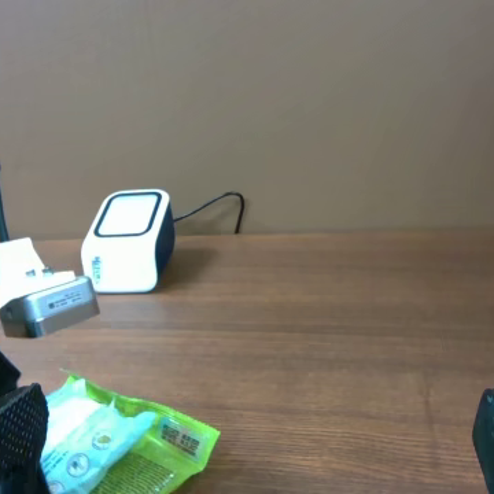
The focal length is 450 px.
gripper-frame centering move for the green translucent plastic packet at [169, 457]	Left: 2.4 inches and down: 6.8 inches
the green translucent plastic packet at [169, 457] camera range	11.3 inches
